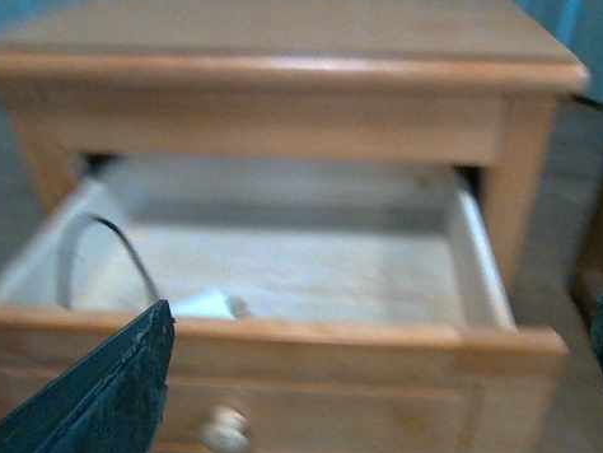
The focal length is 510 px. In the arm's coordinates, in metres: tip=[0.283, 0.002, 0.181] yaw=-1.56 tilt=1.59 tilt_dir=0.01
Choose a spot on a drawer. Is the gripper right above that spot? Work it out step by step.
Drawer: at (308, 257)
Spot straight below the gripper: below the image
Gap right in the image ≈ -0.037 m
Gap up in the image ≈ 0.317 m
Image right, in the arm's axes = (cos(yaw), sin(yaw)) = (cos(-1.56), sin(-1.56)) = (0.011, -1.000)
Image up, in the arm's axes = (-sin(yaw), cos(yaw)) = (1.000, 0.011)
Move = gap right * image right + gap up * image up = -0.037 * (0.011, -1.000) + 0.317 * (1.000, 0.011) = (0.317, 0.040) m
Target = tip + move = (0.283, 0.002) + (0.317, 0.040) = (0.600, 0.042) m
Distance to move = sqrt(0.317^2 + 0.040^2) = 0.320 m
Lined up (within 0.02 m)? 0.320 >= 0.02, so no
